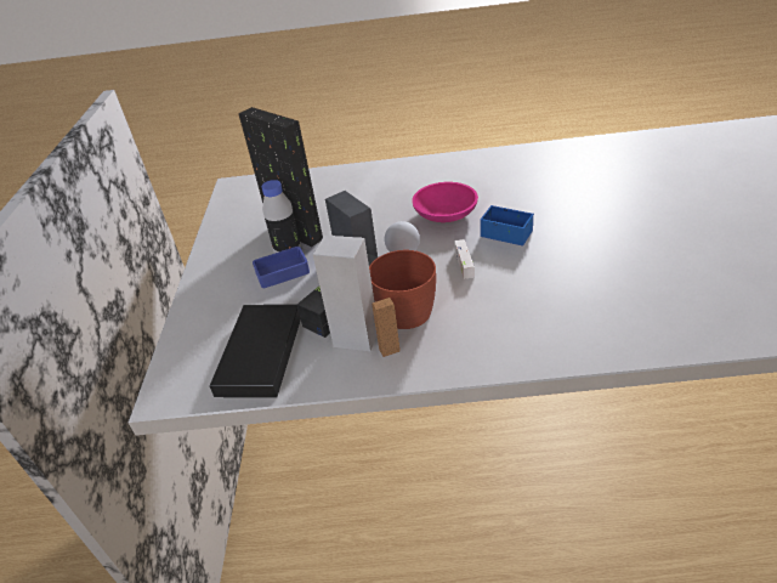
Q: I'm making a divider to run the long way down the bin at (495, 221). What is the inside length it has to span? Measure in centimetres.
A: 6.9
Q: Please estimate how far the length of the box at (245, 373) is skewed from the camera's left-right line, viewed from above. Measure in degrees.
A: 85
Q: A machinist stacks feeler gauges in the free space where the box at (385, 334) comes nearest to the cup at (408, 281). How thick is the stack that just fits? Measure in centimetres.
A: 1.9
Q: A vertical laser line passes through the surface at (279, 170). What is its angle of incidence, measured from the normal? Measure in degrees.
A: 90
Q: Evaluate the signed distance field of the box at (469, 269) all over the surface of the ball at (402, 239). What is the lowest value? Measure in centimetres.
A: 5.5
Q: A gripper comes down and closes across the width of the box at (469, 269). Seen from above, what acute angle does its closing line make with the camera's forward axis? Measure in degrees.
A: 84
